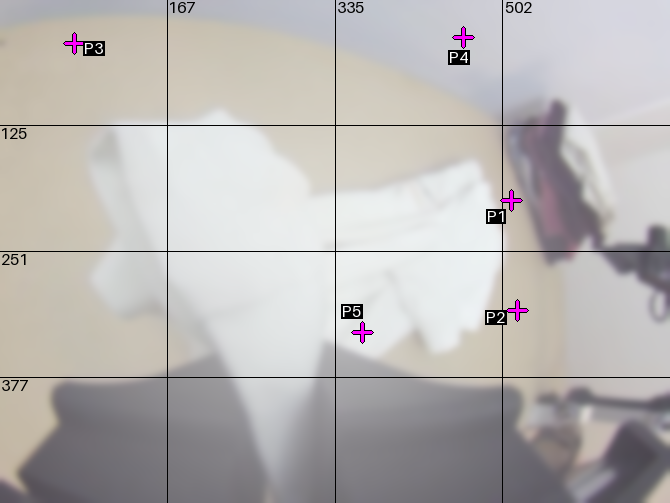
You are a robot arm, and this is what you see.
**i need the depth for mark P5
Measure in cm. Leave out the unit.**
31.0

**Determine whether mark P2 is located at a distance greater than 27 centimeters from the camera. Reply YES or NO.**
YES.

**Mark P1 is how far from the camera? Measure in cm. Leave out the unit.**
59.9

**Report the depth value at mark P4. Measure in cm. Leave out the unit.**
43.8

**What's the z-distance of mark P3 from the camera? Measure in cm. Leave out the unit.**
19.3

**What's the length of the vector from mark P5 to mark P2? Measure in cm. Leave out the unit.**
41.4

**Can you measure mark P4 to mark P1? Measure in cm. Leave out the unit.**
33.6

